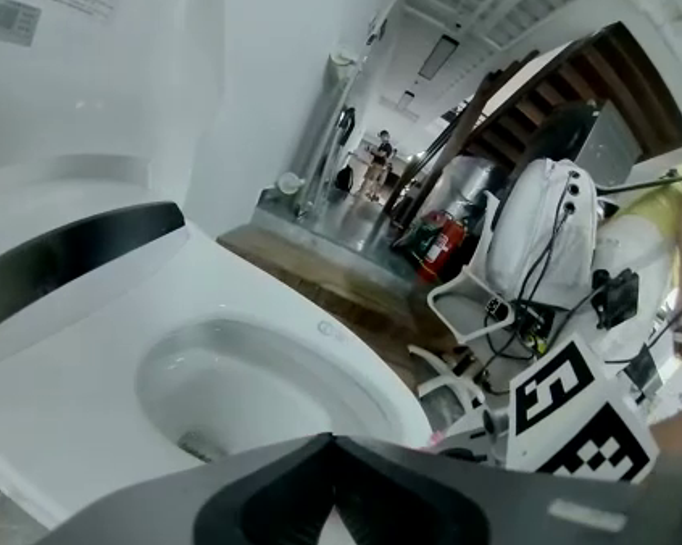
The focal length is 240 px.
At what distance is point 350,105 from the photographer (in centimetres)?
136.2

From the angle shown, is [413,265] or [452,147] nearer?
[413,265]

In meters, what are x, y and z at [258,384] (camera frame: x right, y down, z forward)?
(-0.149, 0.201, 0.394)

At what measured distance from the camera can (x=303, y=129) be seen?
1470mm

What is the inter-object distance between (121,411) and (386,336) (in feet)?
3.672

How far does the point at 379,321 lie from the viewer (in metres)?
1.133

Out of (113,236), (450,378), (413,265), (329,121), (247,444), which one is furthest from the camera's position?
(413,265)

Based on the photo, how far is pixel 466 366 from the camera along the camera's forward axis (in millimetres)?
1081

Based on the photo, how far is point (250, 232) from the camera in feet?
3.996

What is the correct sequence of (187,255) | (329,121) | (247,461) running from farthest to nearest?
(329,121) > (187,255) > (247,461)

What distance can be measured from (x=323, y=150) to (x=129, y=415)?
1.464 m

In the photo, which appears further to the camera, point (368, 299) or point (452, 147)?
point (452, 147)

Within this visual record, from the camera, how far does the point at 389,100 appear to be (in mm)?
4159

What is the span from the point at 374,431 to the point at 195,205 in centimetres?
83.3

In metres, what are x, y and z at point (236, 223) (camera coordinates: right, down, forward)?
(-0.514, -0.256, 1.155)

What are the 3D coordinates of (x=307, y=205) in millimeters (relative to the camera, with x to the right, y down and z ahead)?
(-206, -420, 1510)

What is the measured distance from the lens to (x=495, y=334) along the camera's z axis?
30.13 inches

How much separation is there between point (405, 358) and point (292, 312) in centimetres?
87.2

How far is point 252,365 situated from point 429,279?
1482mm

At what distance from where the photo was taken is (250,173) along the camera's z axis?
1058 millimetres

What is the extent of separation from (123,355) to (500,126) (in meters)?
3.303

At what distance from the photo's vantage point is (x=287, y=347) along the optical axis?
1.166ft

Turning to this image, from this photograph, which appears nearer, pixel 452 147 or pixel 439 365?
pixel 439 365
